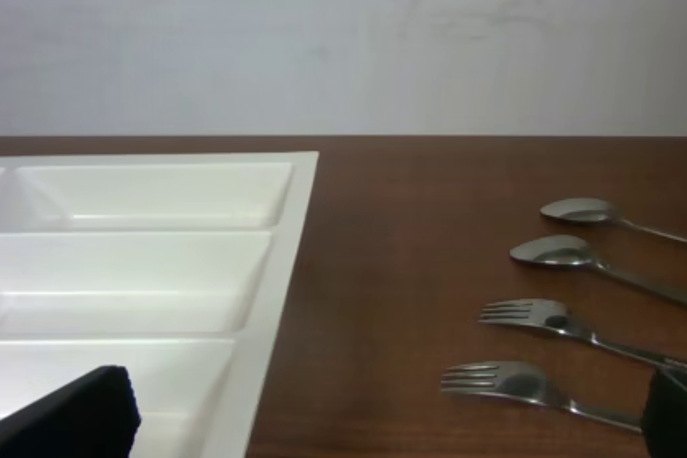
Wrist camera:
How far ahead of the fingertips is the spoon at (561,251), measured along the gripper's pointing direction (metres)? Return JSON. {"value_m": 0.279}
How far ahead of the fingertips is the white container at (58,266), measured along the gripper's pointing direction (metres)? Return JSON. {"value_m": 0.252}
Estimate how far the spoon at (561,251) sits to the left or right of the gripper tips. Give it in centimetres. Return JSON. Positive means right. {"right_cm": 13.3}
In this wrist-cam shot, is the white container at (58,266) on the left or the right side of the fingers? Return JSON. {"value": "left"}
